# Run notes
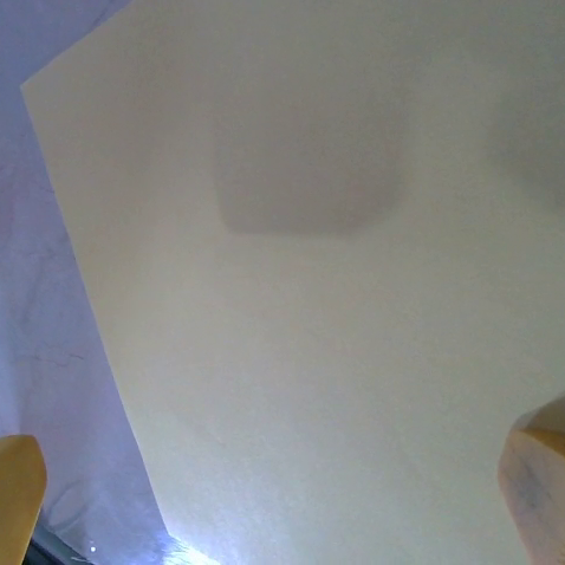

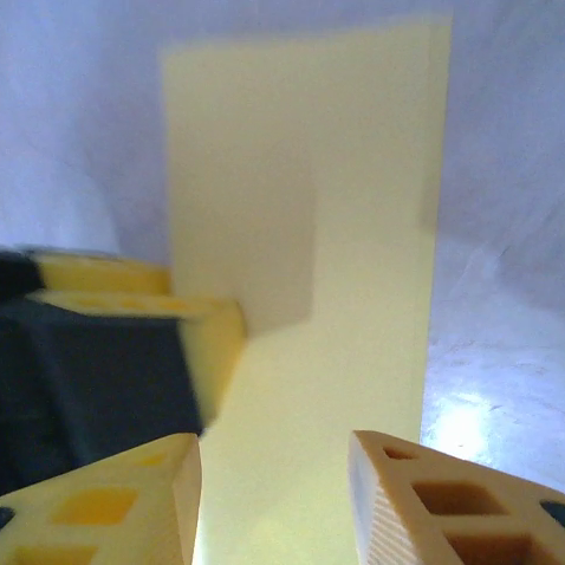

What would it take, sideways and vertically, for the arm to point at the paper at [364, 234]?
right by 2.8cm, up by 2.4cm
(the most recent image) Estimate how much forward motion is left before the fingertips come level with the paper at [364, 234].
roughly 6.5cm
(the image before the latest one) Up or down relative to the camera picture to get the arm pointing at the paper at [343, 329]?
up
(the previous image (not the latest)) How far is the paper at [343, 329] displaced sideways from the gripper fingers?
right by 1.6cm
